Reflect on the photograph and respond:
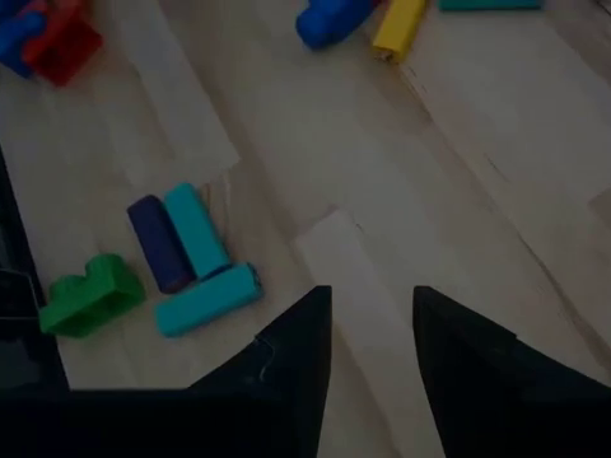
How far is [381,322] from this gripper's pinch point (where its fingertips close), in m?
0.17

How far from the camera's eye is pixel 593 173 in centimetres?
25.7

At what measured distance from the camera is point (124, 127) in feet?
1.22

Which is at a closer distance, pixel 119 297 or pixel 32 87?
pixel 119 297

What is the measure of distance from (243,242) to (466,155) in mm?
173

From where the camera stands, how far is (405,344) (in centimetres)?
26.2

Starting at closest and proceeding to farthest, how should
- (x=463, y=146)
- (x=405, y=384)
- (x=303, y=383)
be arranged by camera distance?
(x=303, y=383)
(x=405, y=384)
(x=463, y=146)

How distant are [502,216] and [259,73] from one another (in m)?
0.23

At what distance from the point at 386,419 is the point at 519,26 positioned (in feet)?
0.97

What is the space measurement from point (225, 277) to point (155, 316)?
5.8 cm

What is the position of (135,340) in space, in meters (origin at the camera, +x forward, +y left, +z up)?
(0.315, 0.126, -0.083)

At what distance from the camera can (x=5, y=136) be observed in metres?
0.41

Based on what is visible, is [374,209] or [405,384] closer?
[405,384]

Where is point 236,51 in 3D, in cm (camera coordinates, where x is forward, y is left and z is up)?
(36.2, 5.9, 15.4)

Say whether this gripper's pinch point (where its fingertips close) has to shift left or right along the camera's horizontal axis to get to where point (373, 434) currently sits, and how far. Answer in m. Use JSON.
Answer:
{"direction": "right", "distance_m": 0.024}

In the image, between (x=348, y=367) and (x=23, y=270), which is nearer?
(x=348, y=367)

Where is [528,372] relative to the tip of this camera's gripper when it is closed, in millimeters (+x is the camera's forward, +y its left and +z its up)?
(-49, -15, -2)

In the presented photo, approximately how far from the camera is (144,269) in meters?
0.33

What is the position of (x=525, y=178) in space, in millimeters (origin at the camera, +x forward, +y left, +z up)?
(268, -148, 34)

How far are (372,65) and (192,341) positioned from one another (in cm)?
25.0

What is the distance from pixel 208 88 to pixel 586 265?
31.7 cm

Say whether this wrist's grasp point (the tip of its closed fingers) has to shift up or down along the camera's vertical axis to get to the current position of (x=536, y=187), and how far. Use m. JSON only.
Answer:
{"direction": "up", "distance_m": 0.047}

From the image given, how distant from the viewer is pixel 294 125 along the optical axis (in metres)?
0.33

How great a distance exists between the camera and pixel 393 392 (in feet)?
0.84

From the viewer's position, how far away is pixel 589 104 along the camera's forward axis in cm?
26.9

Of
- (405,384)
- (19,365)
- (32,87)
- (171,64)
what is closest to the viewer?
(405,384)

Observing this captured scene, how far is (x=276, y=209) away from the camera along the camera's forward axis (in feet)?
1.02
